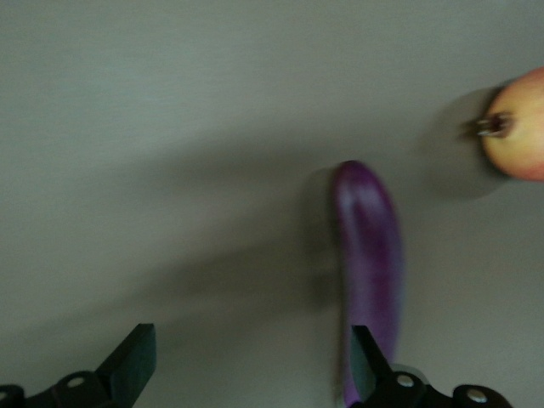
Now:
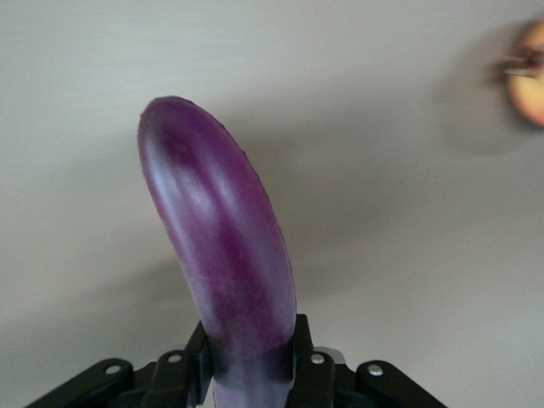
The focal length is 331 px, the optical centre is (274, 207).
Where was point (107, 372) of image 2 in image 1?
on the gripper
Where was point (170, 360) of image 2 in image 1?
on the gripper
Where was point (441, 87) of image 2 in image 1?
[423, 141]
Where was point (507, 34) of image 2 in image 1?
[477, 98]
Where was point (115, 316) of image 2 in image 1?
hidden
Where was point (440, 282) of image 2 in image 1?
[428, 314]
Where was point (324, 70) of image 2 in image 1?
[321, 127]
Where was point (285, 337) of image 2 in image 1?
moved
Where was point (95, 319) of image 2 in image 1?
hidden
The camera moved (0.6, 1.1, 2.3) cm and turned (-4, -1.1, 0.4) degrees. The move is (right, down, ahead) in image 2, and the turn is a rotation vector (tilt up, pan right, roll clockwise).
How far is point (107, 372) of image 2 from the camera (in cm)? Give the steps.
Same point in image 1: it moves with the camera, so can't triangulate
Depth by eye ≈ 10.5 cm
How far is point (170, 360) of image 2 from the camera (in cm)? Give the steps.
Same point in image 1: it moves with the camera, so can't triangulate
Depth by eye ≈ 11.4 cm
